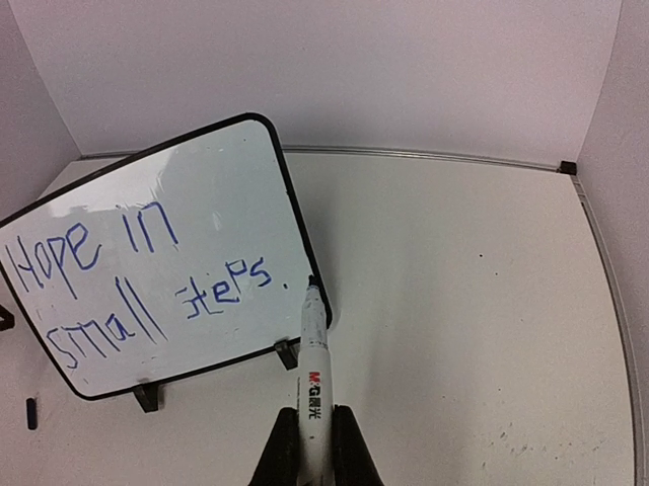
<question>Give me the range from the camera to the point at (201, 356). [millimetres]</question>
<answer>302</answer>
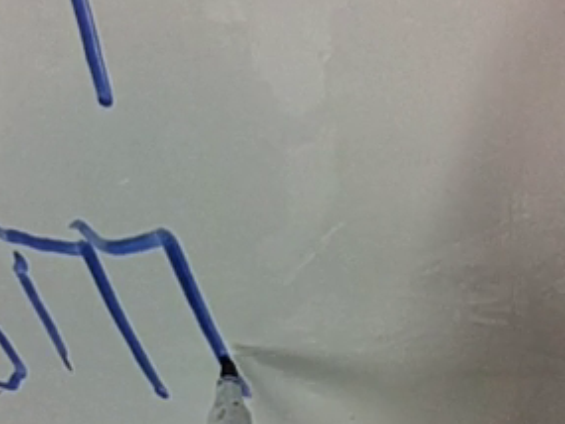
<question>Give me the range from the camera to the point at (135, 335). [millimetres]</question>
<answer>140</answer>
